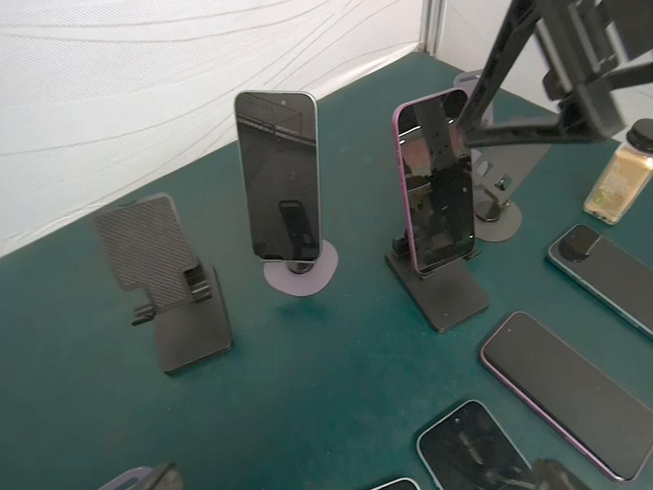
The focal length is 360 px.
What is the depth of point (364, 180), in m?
0.511
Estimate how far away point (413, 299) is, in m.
0.394
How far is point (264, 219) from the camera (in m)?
0.350
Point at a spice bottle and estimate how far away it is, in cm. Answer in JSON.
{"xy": [639, 156], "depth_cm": 38.4}
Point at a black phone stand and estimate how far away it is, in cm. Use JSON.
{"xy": [447, 295], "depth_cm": 39.0}
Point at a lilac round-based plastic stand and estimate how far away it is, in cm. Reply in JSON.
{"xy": [293, 284], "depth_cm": 41.2}
